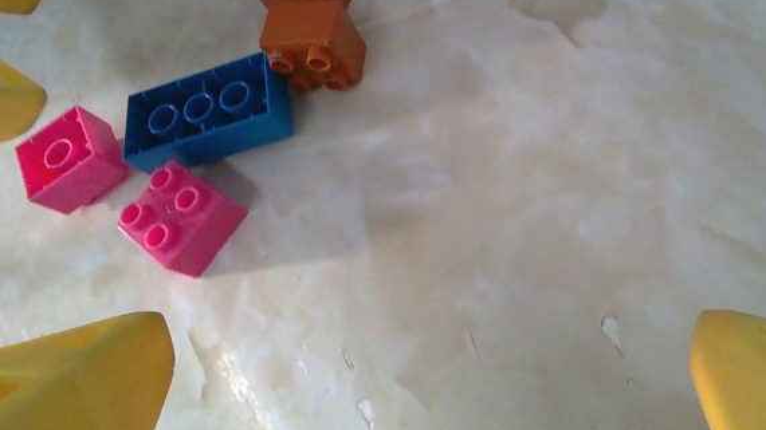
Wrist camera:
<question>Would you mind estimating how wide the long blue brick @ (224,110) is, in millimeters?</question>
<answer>36 mm</answer>
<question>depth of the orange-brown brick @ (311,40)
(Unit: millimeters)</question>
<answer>198 mm</answer>
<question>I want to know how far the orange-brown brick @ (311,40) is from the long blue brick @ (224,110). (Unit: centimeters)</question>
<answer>4.9 cm</answer>
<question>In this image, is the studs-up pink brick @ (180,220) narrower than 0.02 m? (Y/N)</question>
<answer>N</answer>
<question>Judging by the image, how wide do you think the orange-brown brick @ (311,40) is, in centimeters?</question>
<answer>4.2 cm</answer>
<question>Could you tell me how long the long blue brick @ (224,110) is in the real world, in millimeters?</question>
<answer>69 mm</answer>
